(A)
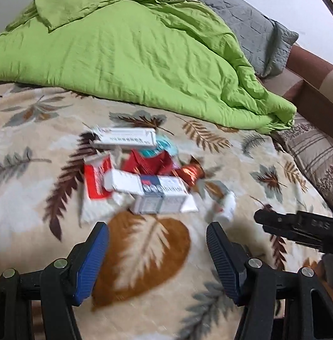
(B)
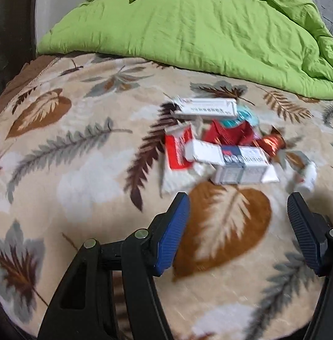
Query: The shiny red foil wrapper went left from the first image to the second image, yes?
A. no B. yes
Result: A. no
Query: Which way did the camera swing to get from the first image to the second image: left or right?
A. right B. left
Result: B. left
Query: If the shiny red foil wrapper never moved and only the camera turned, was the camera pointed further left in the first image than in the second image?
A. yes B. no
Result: B. no
